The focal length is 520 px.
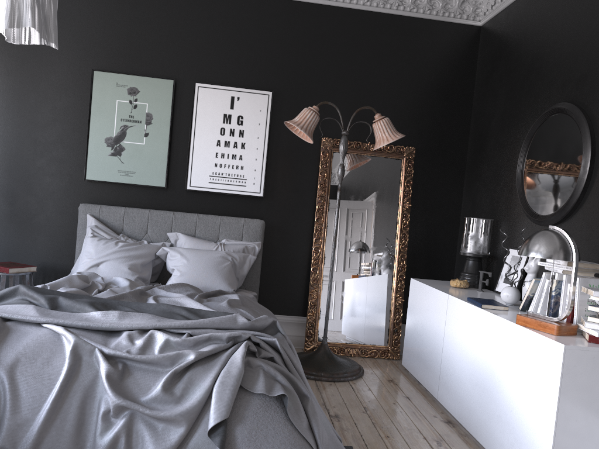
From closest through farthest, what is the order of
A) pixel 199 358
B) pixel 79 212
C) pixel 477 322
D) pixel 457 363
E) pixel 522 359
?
pixel 199 358 < pixel 522 359 < pixel 477 322 < pixel 457 363 < pixel 79 212

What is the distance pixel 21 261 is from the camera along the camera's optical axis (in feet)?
16.7

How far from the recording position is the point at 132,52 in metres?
5.08

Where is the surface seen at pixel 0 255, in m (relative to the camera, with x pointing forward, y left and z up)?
(5.06, 2.92, -0.20)

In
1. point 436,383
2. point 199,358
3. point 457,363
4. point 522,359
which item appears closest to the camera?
point 199,358

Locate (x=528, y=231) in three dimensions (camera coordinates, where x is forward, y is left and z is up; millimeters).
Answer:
(4188, -1849, 29)

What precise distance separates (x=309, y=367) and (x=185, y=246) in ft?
5.27

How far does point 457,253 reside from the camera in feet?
18.1

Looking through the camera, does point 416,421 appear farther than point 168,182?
No

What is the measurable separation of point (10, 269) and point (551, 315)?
13.6 feet

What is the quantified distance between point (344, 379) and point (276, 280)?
135 centimetres

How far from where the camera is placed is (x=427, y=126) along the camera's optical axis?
5429mm

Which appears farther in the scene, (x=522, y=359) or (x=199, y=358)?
(x=522, y=359)

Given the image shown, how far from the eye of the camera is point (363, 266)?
531 centimetres

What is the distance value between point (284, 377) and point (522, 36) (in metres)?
3.68

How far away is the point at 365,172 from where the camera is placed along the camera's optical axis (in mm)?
5337

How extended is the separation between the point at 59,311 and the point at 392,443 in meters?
2.19

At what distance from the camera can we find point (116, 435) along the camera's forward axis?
2.39 meters

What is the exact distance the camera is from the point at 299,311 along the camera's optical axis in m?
5.40

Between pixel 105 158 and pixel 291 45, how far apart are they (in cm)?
216

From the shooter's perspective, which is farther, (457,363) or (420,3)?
(420,3)

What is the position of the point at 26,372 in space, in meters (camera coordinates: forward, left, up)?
(2.50, 1.32, -0.66)

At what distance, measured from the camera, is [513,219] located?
443 cm
